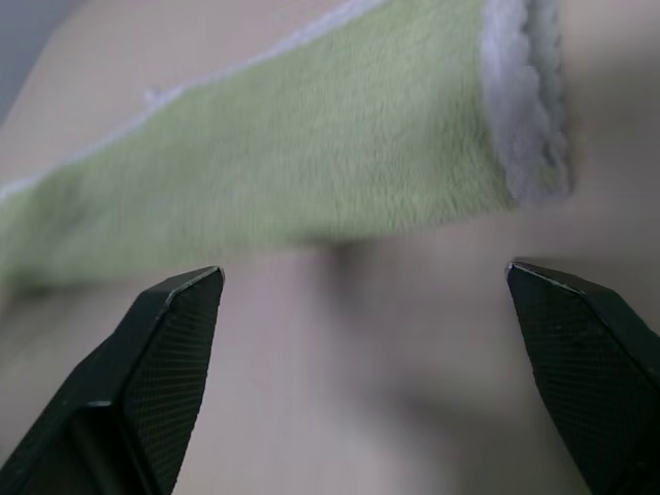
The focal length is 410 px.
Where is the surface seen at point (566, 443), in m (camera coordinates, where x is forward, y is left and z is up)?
(0.077, -0.046, -0.038)

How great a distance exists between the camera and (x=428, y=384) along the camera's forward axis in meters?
0.098

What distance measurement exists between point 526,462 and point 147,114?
0.249 meters

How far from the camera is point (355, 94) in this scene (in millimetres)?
130

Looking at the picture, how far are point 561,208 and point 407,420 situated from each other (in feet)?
0.200

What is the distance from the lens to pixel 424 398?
9.8cm

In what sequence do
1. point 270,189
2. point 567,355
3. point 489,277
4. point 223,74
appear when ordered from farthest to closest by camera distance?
1. point 223,74
2. point 270,189
3. point 489,277
4. point 567,355

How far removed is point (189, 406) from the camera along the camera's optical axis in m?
0.078

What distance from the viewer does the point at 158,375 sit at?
65 millimetres

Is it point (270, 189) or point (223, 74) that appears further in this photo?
point (223, 74)

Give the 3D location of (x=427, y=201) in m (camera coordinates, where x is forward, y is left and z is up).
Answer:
(0.109, -0.027, 0.012)

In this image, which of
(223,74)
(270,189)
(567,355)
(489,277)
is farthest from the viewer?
(223,74)

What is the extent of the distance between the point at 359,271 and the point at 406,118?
45 millimetres

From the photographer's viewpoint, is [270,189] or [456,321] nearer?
[456,321]

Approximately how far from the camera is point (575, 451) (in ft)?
0.240

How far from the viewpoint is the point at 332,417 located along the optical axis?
0.109 metres

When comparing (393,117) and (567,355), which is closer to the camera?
(567,355)

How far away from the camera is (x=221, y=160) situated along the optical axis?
170mm

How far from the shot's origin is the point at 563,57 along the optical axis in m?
0.096

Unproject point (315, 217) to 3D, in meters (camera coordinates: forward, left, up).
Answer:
(0.129, 0.003, 0.009)

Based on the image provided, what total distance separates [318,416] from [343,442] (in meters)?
0.010

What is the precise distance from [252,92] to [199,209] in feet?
0.181

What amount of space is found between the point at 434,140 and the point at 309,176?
0.141 feet
